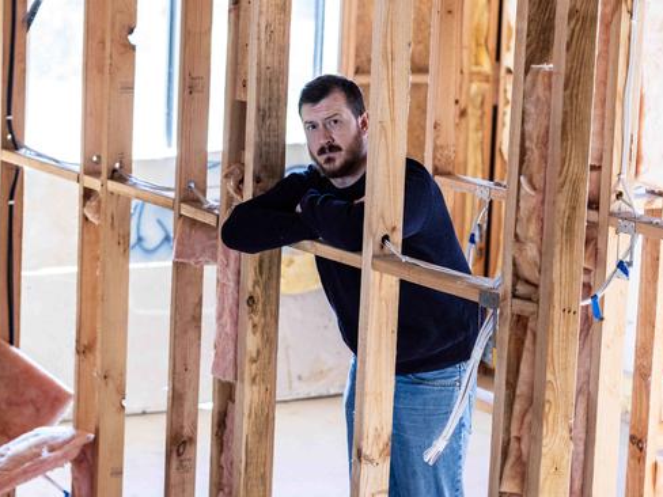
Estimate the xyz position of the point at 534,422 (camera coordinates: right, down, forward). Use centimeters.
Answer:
(35, 30, 237)

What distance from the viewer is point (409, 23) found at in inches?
107

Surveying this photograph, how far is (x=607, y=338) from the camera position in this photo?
417 centimetres

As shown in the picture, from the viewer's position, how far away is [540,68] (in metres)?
2.32

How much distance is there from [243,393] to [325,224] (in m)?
0.57

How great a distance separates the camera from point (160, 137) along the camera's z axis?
6203mm

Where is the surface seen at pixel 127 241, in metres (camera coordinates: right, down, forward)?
(-0.57, -0.02, 3.85)

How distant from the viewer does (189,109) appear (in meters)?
3.53

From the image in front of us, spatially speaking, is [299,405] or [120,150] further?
[299,405]

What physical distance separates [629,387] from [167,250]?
223 cm

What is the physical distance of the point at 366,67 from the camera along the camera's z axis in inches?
259

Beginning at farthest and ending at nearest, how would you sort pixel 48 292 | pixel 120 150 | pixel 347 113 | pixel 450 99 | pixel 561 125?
pixel 48 292 > pixel 450 99 > pixel 120 150 > pixel 347 113 > pixel 561 125

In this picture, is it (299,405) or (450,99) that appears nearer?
(450,99)

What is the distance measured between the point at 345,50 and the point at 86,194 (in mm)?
2765

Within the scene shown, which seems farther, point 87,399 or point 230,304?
point 87,399

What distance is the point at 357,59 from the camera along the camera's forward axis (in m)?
6.52

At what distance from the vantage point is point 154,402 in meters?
6.39

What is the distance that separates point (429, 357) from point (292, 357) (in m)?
3.43

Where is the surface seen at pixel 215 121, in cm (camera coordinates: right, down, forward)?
(-54, -59, 633)

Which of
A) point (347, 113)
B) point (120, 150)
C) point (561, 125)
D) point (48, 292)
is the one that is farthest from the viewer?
point (48, 292)

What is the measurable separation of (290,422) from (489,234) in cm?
159

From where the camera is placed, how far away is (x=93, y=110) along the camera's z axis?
12.8 ft

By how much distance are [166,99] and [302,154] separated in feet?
2.37
